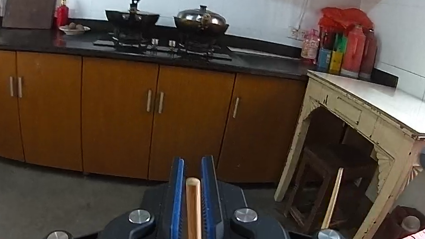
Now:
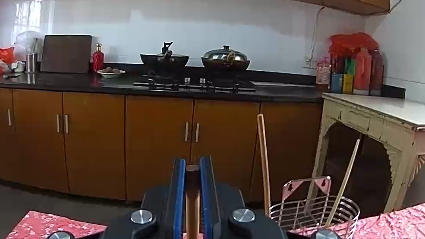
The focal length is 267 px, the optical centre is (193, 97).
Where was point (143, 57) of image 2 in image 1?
[108, 13]
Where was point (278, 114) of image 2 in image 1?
[254, 88]
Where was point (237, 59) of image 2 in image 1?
[215, 22]
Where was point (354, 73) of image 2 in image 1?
[344, 51]
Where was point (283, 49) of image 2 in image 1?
[268, 16]
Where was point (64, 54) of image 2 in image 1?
[26, 8]
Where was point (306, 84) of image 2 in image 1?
[289, 56]
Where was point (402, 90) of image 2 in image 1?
[395, 78]
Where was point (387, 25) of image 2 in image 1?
[386, 6]
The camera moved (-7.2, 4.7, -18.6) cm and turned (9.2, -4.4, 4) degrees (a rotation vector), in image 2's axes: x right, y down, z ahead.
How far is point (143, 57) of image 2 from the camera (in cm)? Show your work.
Match in image 1: (108, 13)
Lens distortion: too large to triangulate
Depth: about 162.0 cm
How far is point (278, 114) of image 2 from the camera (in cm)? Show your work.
Match in image 1: (254, 88)
Lens distortion: small
Without the rotation = (254, 88) rotated by (-9.2, 4.4, -4) degrees = (277, 126)
Disparity in y = 126 - 114 = 12 px
Pixels from centre = 126 - 97 = 29 px
Depth = (focal length * move down - pixels from centre * move ahead) / disparity = (267 * 4.7 - 29 * (-18.6)) / 12 = (1254.9 - (-539.4)) / 12 = 1794.3 / 12 = 149.5 cm
